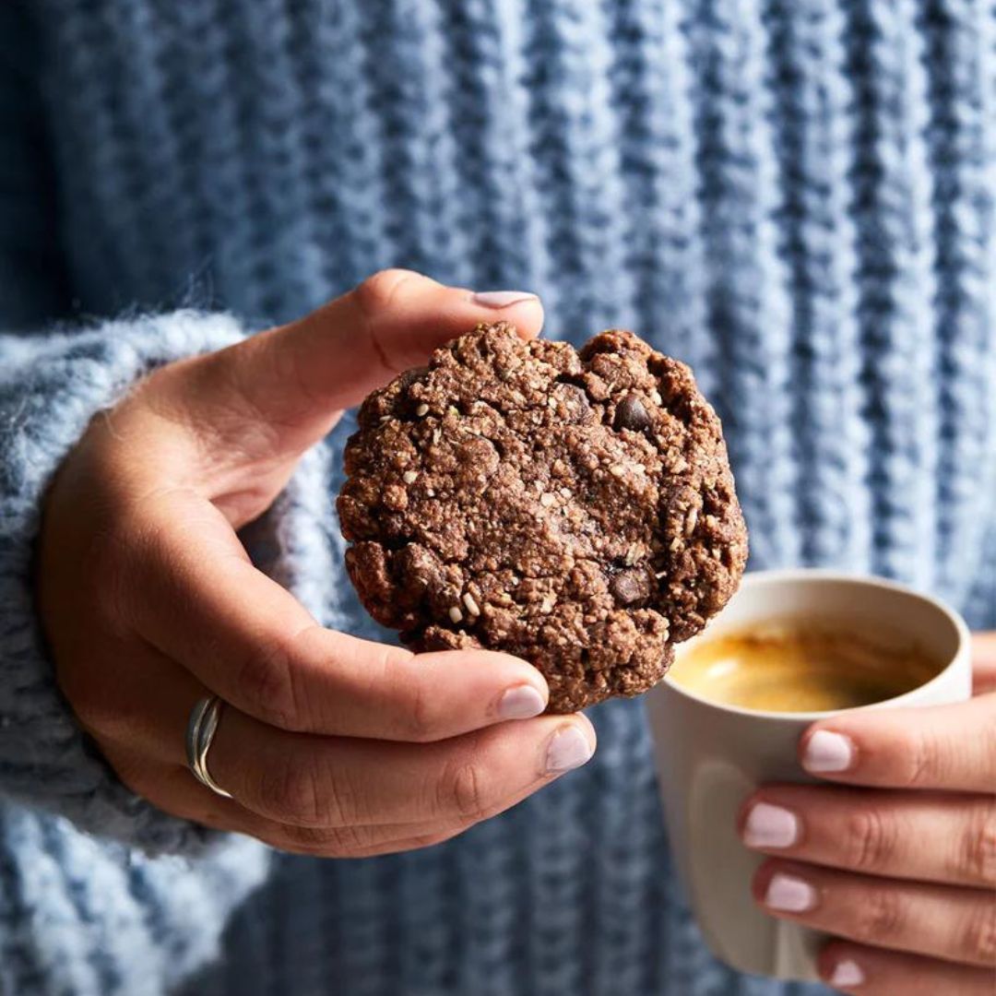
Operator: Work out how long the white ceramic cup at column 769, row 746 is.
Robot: ~3.1 inches
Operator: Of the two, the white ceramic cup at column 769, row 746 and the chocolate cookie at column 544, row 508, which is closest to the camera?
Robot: The chocolate cookie
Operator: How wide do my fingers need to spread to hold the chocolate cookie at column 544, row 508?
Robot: ~2.8 inches
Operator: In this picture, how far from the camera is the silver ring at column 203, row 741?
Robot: ~13.6 inches
